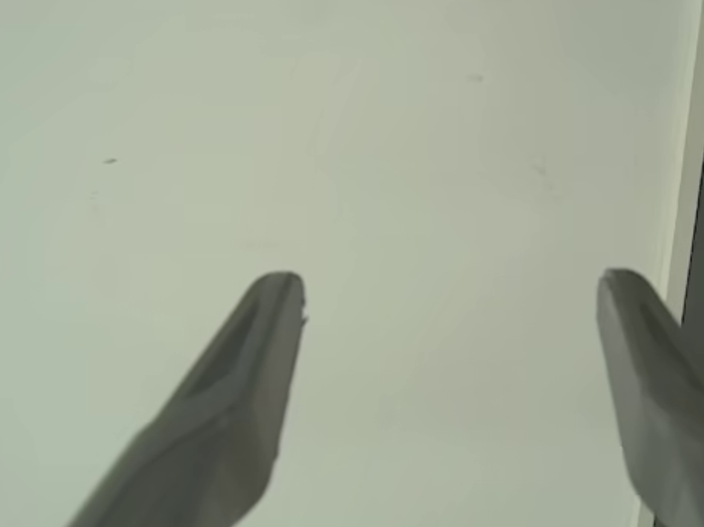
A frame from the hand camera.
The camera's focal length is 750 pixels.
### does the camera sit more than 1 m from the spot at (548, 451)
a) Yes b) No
b

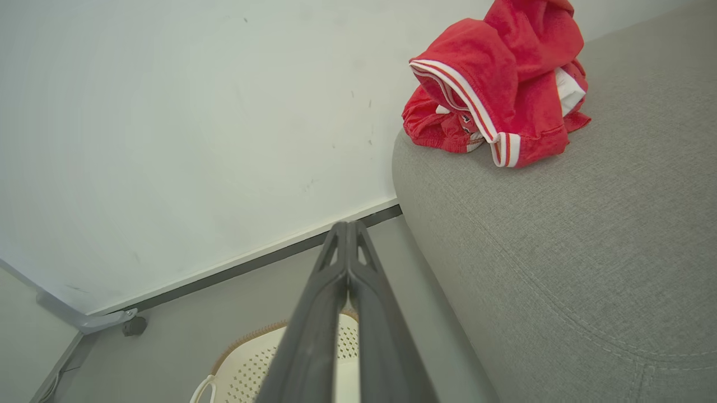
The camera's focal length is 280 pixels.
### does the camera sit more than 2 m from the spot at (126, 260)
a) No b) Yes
a

